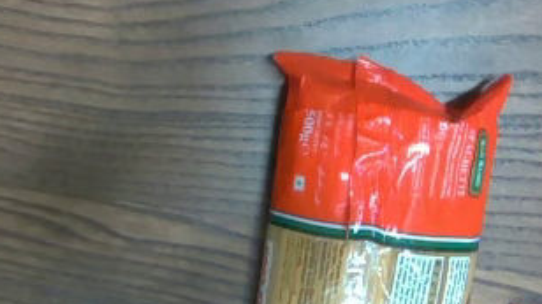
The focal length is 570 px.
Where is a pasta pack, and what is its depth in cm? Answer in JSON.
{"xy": [373, 299], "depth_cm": 21.2}
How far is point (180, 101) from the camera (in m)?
0.241
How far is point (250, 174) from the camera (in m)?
0.244
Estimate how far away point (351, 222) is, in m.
0.209
